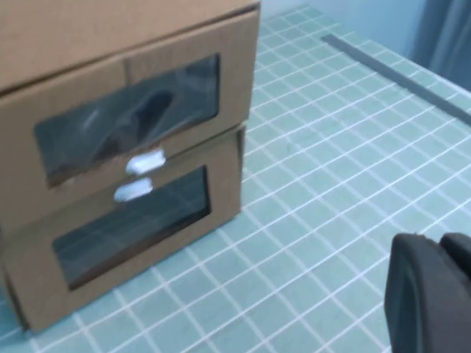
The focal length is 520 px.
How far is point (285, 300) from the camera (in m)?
0.57
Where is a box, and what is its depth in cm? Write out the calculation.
Pixel: (65, 261)
Endpoints: (7, 292), (241, 166)
Size in pixels = √((241 − 7)² + (292 − 166)²) = 266 px
True size ≈ 26.7 cm
Distance = focal length × true size ÷ size in pixels = 520 × 26.7 ÷ 266 = 52.2 cm
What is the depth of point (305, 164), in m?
0.72
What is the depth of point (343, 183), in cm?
70.3
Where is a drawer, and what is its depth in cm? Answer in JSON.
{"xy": [49, 144], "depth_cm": 40.1}
